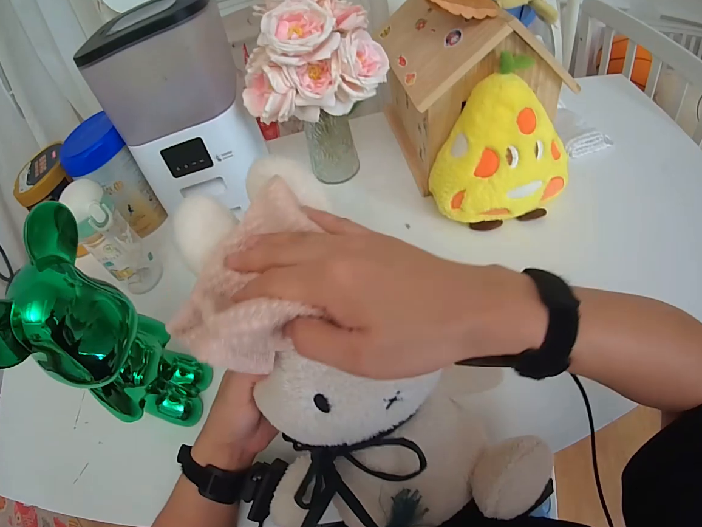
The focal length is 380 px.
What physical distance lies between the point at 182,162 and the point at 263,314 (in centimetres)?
34.0

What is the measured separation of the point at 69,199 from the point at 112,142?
12.0cm

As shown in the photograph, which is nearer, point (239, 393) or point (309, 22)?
point (239, 393)

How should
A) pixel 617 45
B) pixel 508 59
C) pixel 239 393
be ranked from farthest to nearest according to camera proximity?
1. pixel 617 45
2. pixel 508 59
3. pixel 239 393

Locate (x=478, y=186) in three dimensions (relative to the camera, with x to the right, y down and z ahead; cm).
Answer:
(14.8, -8.7, 40.8)

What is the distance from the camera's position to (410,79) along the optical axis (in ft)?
1.361

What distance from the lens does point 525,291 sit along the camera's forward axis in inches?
7.37

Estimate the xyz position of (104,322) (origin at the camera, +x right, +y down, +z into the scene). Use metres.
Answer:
(-0.200, 0.053, 0.256)

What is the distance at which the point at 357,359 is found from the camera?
0.592 feet

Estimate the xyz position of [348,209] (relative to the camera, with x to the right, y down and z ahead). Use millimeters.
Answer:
(-3, -78, 534)

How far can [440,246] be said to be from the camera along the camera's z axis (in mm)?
462

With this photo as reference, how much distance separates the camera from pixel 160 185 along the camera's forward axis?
18.65 inches

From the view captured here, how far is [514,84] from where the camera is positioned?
35.0cm

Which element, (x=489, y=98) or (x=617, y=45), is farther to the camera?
(x=617, y=45)

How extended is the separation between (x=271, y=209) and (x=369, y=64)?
253 millimetres

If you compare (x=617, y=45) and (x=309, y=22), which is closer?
(x=309, y=22)

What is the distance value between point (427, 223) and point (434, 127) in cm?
12.8

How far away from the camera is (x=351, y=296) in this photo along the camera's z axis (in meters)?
0.184

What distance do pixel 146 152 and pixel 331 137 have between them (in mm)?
257

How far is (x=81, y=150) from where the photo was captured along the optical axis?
0.398 metres

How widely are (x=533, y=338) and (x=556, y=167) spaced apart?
13.05 inches

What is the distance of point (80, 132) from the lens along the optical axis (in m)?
0.428

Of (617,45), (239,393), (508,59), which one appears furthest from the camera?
(617,45)
